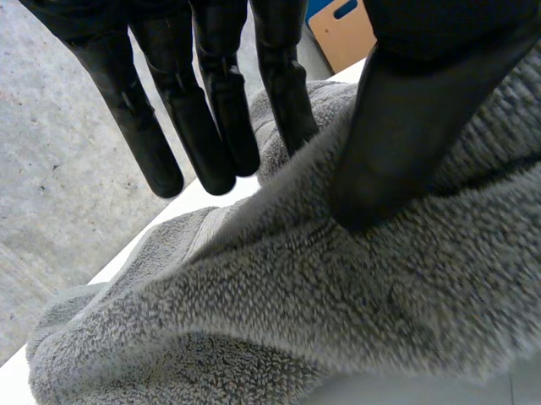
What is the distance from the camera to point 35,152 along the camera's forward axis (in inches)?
19.75

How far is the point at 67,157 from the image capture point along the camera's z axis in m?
0.533

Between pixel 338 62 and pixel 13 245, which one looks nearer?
pixel 13 245

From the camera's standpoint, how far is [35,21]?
0.549 m

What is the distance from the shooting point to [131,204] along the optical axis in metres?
0.595

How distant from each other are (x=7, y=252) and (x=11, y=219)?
4.6 centimetres

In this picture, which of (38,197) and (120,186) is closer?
(38,197)

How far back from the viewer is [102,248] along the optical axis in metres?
0.540

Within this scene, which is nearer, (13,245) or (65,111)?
(13,245)

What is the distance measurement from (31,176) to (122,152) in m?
0.154

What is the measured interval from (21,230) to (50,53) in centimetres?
30.4

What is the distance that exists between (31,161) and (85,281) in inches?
7.83

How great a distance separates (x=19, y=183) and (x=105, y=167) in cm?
13.0

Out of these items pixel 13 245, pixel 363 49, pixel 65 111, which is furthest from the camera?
pixel 363 49

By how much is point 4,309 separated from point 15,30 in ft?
1.401

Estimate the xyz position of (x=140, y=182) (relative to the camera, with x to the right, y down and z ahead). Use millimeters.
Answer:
(-243, -42, 617)

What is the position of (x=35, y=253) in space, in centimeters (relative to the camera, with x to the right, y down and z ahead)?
(-33.8, 6.9, 47.2)

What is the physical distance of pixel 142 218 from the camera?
0.602m

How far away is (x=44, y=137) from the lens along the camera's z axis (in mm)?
515

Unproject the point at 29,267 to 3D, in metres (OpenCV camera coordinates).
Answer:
(-0.341, 0.087, 0.462)

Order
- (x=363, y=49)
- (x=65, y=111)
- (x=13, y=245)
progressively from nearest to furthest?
(x=13, y=245)
(x=65, y=111)
(x=363, y=49)

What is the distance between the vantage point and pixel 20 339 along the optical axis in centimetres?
43.7

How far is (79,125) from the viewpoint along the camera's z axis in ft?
1.833
